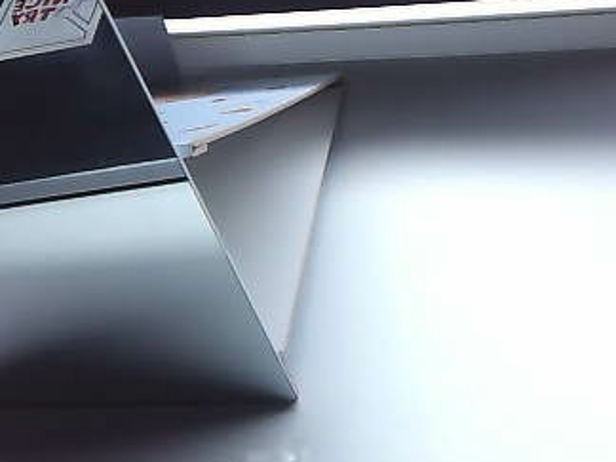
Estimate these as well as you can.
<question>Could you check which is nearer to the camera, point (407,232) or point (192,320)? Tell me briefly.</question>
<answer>That would be point (192,320).</answer>
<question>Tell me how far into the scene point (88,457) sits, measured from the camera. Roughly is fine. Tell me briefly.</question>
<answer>16 in.</answer>
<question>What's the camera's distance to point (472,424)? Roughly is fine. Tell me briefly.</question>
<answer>Its depth is about 15 in.</answer>
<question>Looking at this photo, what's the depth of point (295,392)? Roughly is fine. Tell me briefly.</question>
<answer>The camera is 16 in from point (295,392).</answer>
